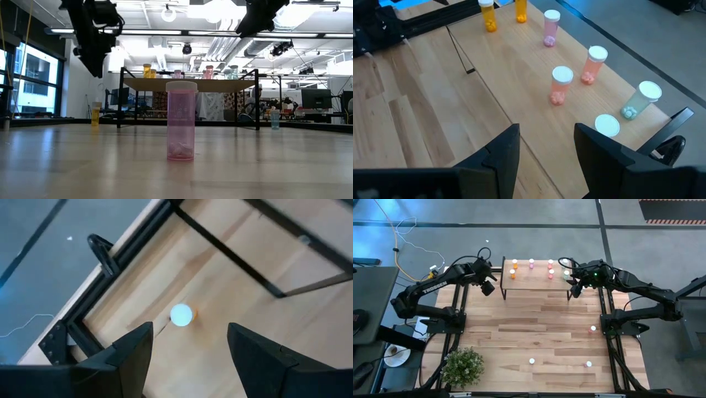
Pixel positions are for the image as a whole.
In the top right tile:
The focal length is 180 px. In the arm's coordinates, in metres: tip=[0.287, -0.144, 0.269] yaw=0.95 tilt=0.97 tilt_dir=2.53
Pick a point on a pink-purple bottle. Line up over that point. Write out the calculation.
Pink-purple bottle: at (551, 27)
Going straight down, the gripper lands at: (542, 177)
Offset right in the picture ≈ 0.019 m
Offset up in the picture ≈ 0.233 m
Picture right, in the arm's axes = (cos(yaw), sin(yaw)) = (cos(0.95), sin(0.95)) = (0.582, 0.813)
Picture up, in the arm's axes = (-sin(yaw), cos(yaw)) = (-0.813, 0.582)
Move = offset right × picture right + offset up × picture up = 0.019 × (0.582, 0.813) + 0.233 × (-0.813, 0.582) = (-0.178, 0.151) m
New position = tip + move = (0.287, -0.144) + (-0.178, 0.151) = (0.109, 0.007) m
Length of the move = √((-0.178)² + 0.151²) = 0.233 m
Lined up already (within 0.02 m)? 0.233 ≥ 0.02, so no
